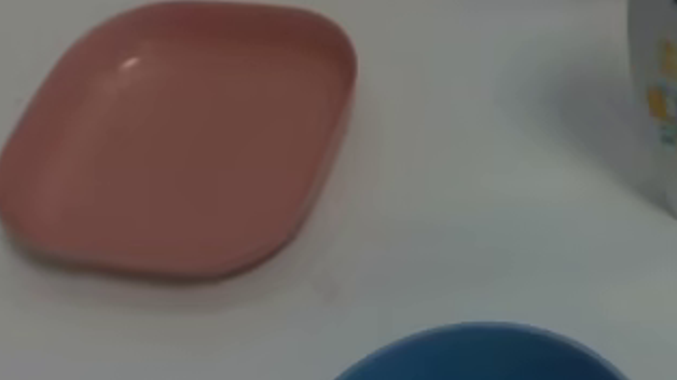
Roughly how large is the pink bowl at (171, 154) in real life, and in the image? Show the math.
Actual size ≈ 12.9 cm
Edges: (21, 121), (332, 153)
Apparent size = sqrt((332 - 21)^2 + (153 - 121)^2) = 313 px
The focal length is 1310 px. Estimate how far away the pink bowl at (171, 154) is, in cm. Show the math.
Distance from the camera = focal length * actual size / apparent size = 1310 * 12.9 / 313 = 54.0 cm
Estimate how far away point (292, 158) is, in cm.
51.6
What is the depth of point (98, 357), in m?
0.473
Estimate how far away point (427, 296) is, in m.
0.469
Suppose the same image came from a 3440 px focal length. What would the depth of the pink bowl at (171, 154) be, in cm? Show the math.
Distance from the camera = focal length * actual size / apparent size = 3440 * 12.9 / 313 = 141.8 cm
